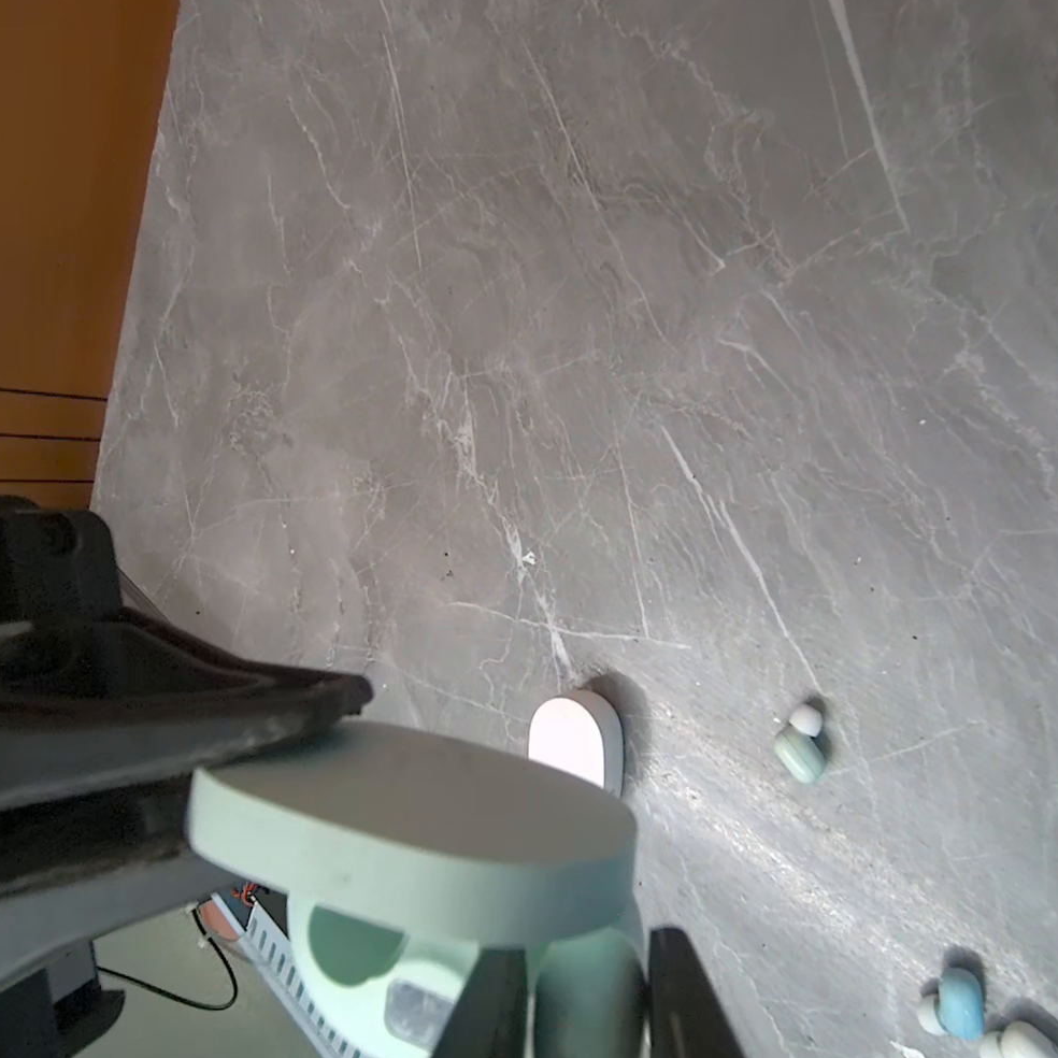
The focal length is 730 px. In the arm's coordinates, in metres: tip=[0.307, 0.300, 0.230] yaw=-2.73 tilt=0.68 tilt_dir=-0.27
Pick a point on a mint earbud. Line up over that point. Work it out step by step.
Mint earbud: pixel (586, 1032)
Spot straight below the gripper: (577, 964)
Offset right in the picture ≈ 0.005 m
Offset up in the picture ≈ -0.002 m
Picture right, in the arm's axes = (cos(yaw), sin(yaw)) = (cos(-2.73), sin(-2.73)) = (-0.916, -0.400)
Picture up, in the arm's axes = (-sin(yaw), cos(yaw)) = (0.400, -0.916)
Move = offset right × picture right + offset up × picture up = 0.005 × (-0.916, -0.400) + (-0.002) × (0.400, -0.916) = (-0.005, 0.000) m
Goal = tip + move = (0.307, 0.300) + (-0.005, 0.000) = (0.302, 0.300) m
Length of the move = √((-0.005)² + 0.000²) = 0.005 m
Lined up to begin with (within 0.02 m)? 0.005 < 0.02, so yes
